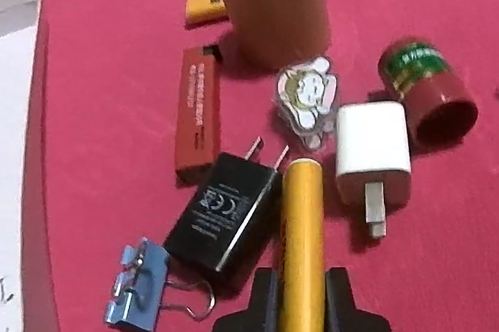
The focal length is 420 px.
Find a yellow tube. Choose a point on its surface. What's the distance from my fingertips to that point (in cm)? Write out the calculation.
Where the fingertips would meet: at (296, 291), depth ~ 13.1 cm
Yellow tube: at (299, 260), depth ~ 11.2 cm
Forward = object depth - fingertip depth = 11.2 - 13.1 = -1.9 cm
Right of the fingertips ~ 0.1 cm
Down from the fingertips ~ -1.4 cm
Total distance = sqrt(forward**2 + right**2 + down**2) = sqrt((-1.9)**2 + 0.1**2 + (-1.4)**2) = 2.4 cm
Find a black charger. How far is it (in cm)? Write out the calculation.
Location: (228, 211)
Opposite edges: (196, 273), (265, 165)
Apparent size = sqrt((265 - 196)**2 + (273 - 165)**2) = 128 px
Physical size ~ 4.4 cm
Depth = focal length * physical size / apparent size = 420 * 4.4 / 128 = 14.4 cm
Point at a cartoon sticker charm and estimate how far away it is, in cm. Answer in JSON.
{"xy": [308, 94], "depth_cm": 17.2}
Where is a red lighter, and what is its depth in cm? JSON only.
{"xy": [196, 106], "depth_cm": 18.2}
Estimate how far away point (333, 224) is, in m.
0.154
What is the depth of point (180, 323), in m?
0.141
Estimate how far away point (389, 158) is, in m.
0.136
